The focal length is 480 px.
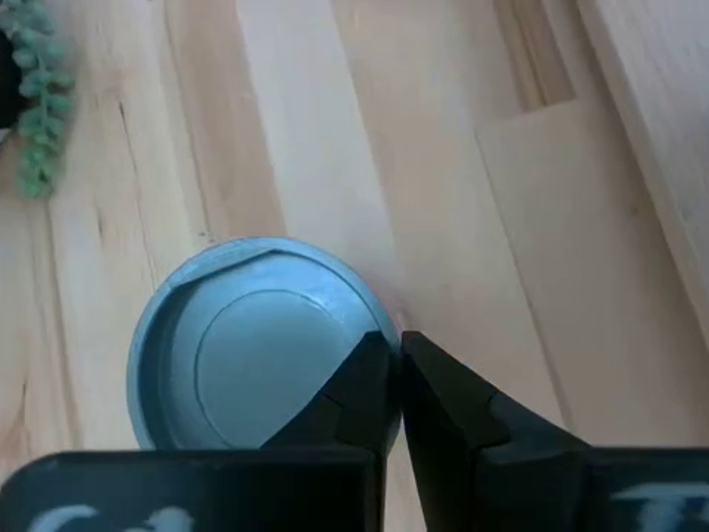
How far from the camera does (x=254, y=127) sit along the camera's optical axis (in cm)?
21.8

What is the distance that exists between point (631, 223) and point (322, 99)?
0.138 m

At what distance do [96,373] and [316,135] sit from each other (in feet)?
0.476

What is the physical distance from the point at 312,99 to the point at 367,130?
1.17 inches

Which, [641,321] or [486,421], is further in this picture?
[641,321]

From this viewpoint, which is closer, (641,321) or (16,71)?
(641,321)

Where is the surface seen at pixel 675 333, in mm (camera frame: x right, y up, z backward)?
(120, -25, -178)

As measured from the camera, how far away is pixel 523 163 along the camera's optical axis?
0.196 meters

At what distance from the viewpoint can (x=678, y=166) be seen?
14.4cm

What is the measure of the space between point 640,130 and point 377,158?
3.85 inches

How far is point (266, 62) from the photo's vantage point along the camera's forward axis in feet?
0.728

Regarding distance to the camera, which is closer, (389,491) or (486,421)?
(486,421)

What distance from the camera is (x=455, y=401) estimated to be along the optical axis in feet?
0.235

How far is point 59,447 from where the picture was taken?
209 mm

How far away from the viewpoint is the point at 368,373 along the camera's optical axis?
82 millimetres

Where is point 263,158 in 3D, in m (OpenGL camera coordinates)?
(-0.041, 0.048, -0.215)

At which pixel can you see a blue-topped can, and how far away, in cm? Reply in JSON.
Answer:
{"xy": [253, 348], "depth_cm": 11.7}

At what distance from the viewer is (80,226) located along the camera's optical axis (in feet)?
0.735
